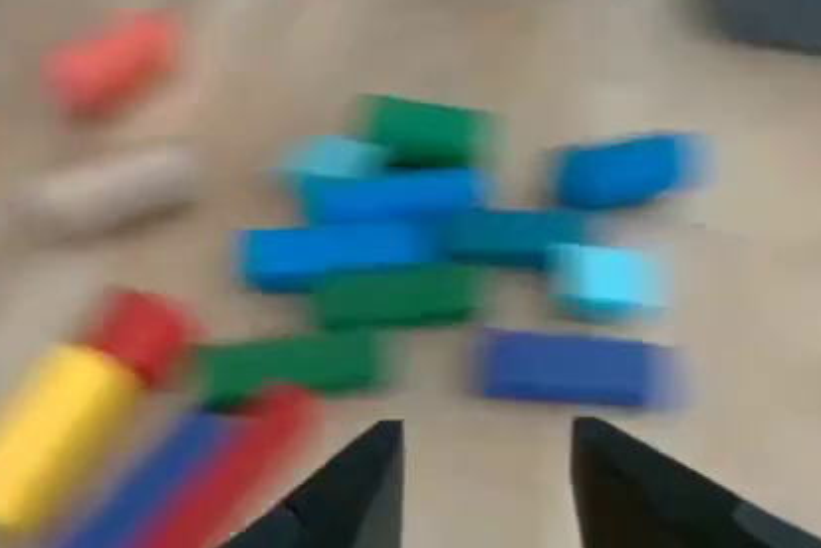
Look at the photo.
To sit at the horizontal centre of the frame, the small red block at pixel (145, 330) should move right.
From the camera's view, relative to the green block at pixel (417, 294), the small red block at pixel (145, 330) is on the left.
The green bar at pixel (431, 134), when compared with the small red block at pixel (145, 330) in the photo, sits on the right.
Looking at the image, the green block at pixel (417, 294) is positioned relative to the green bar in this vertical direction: down.
